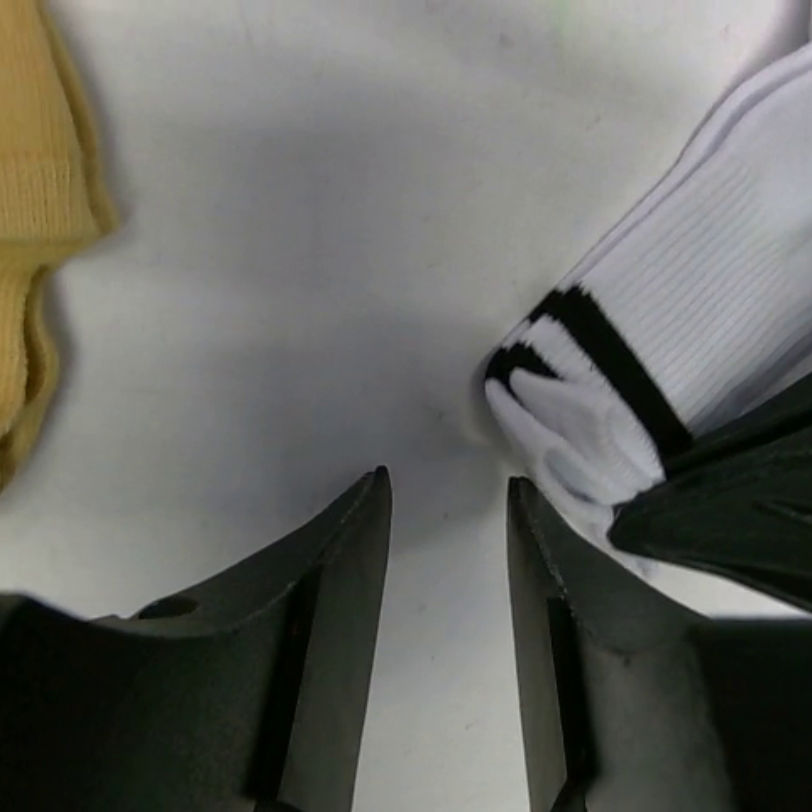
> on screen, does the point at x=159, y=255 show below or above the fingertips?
Above
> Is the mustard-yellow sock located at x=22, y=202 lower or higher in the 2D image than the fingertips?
Higher
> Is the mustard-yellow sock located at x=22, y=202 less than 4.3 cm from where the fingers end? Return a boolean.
False
